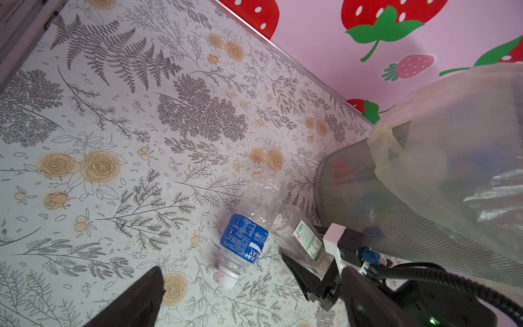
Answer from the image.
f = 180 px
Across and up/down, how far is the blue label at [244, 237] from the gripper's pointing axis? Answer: 1.2 cm left / 10.5 cm down
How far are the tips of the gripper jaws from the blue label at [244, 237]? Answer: around 16.8 cm
